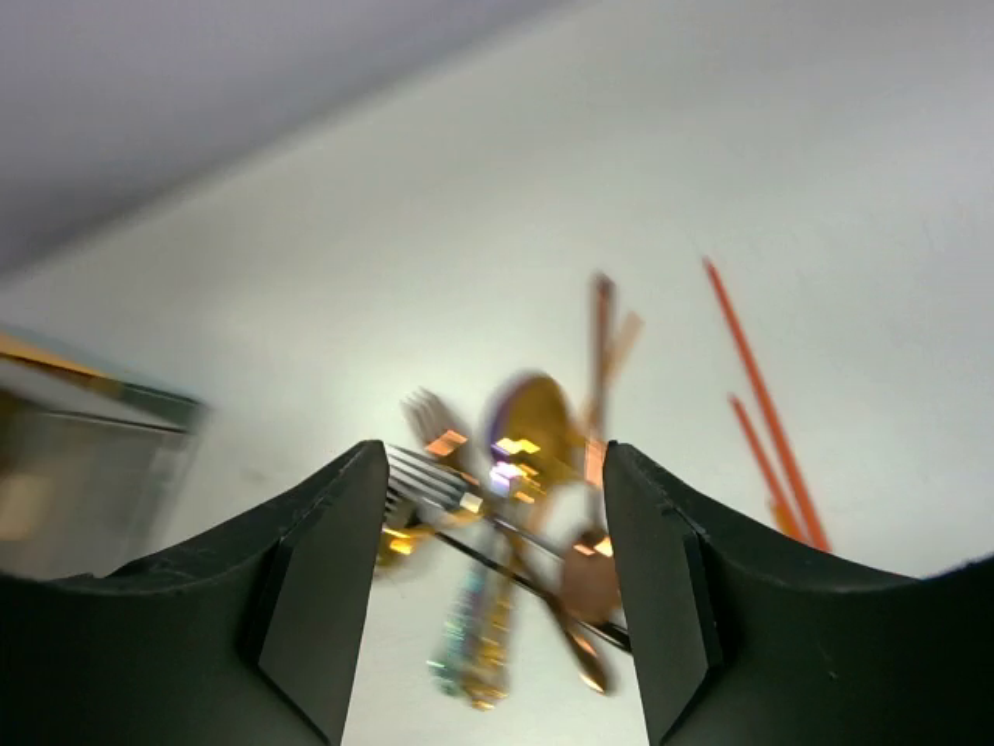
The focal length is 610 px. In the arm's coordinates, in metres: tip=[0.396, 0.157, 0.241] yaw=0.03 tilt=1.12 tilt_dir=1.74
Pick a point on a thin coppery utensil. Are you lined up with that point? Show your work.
Thin coppery utensil: pixel (778, 434)
Going straight down, the gripper lands at: (602, 498)
Error right in the picture ≈ 0.102 m
Error up in the picture ≈ 0.034 m
Picture right, in the arm's axes = (cos(yaw), sin(yaw)) = (cos(0.03), sin(0.03)) = (1.000, 0.030)
Picture up, in the arm's axes = (-sin(yaw), cos(yaw)) = (-0.030, 1.000)
Move = error right * picture right + error up * picture up = 0.102 * (1.000, 0.030) + 0.034 * (-0.030, 1.000) = (0.101, 0.037) m
Target = tip + move = (0.396, 0.157) + (0.101, 0.037) = (0.497, 0.194) m
Length of the move = sqrt(0.101^2 + 0.037^2) = 0.108 m
Lined up (within 0.02 m)? 0.108 >= 0.02, so no
